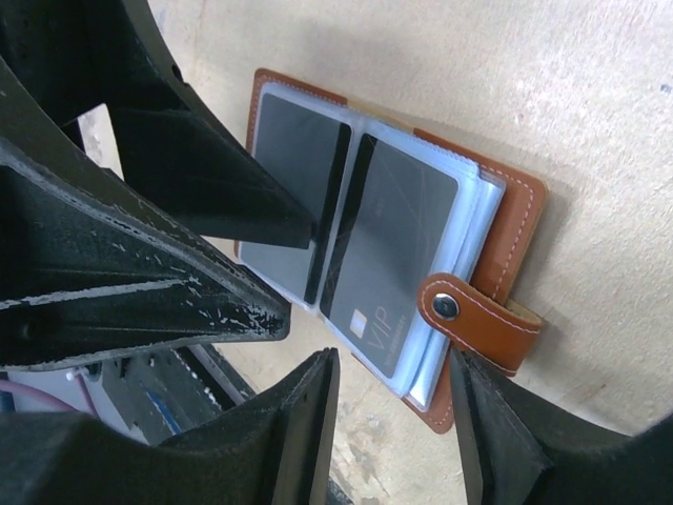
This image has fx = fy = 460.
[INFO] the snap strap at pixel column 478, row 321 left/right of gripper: Right.
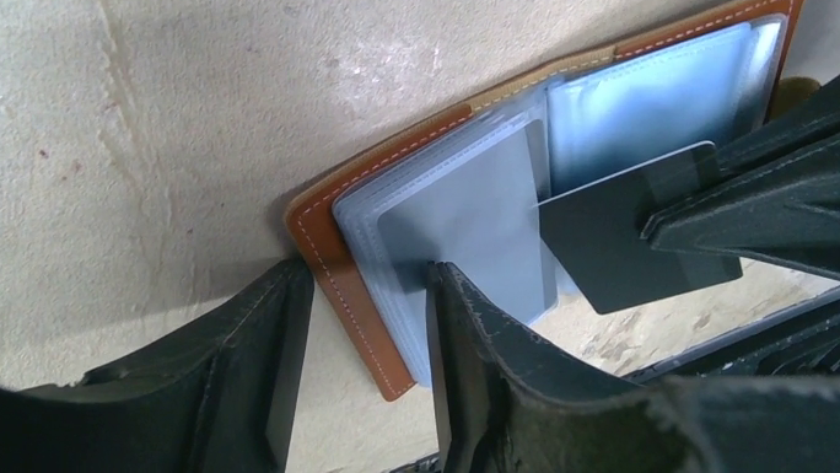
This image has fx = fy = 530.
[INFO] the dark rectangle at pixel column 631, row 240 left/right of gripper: Right.
